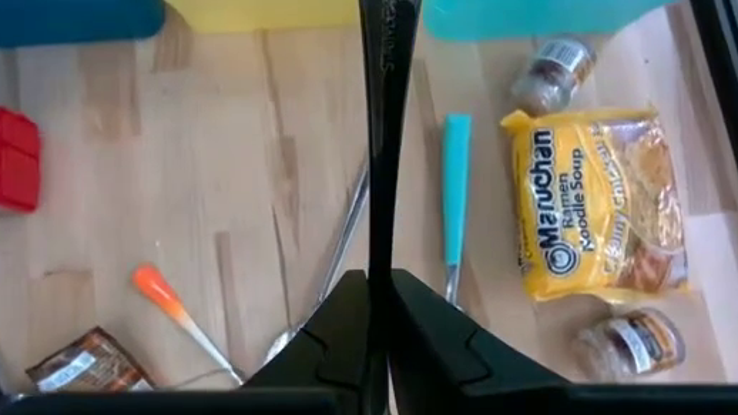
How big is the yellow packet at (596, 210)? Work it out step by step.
True size: about 12.8 cm
Edges: (584, 113), (609, 301)
Size in pixels = sqrt((609 - 584)^2 + (301 - 113)^2) = 190 px
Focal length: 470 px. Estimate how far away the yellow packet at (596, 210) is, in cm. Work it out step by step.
Distance from the camera = focal length * true size / size in pixels = 470 * 12.8 / 190 = 31.7 cm
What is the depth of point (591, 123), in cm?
31.5
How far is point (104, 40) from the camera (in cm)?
35.0
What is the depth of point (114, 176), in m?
0.336
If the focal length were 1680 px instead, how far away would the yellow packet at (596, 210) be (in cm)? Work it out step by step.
Distance from the camera = focal length * true size / size in pixels = 1680 * 12.8 / 190 = 113.2 cm
